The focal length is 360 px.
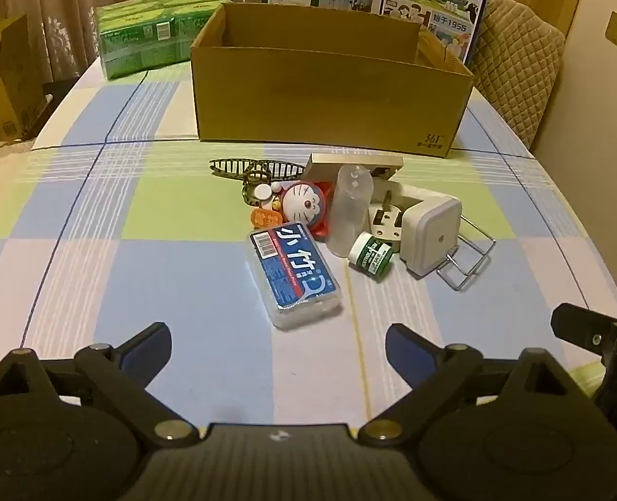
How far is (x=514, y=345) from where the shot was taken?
0.962ft

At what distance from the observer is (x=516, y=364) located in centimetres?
8.1

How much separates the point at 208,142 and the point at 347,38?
295 millimetres

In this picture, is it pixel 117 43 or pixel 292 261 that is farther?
pixel 117 43

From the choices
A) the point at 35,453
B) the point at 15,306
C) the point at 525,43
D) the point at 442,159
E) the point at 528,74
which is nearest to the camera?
the point at 35,453

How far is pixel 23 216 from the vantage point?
31.5 cm

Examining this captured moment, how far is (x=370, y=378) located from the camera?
26.5 centimetres

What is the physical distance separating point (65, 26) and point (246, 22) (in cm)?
141.5

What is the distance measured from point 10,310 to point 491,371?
36.3cm

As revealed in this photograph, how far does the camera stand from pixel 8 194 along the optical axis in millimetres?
332

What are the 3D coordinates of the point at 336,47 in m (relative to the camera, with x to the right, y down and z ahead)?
(0.052, -0.332, 0.523)

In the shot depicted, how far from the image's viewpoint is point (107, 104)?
0.47 m

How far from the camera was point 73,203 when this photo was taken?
1.107 ft

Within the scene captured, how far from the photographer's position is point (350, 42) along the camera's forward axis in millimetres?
515

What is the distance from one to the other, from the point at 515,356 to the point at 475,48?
77.2 centimetres

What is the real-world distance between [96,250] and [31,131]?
108.9 cm

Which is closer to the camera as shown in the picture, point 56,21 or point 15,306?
point 15,306

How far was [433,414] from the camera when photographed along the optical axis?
67mm

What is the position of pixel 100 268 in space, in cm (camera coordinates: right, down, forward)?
(-19.1, 1.8, 29.2)

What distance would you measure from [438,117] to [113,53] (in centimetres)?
52.2

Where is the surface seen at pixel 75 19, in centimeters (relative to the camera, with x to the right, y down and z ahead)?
(-106.2, -108.2, 114.7)

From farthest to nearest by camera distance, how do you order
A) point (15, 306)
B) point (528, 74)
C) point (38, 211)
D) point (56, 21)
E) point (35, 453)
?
point (56, 21) → point (528, 74) → point (38, 211) → point (15, 306) → point (35, 453)

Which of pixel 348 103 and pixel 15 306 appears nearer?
pixel 15 306
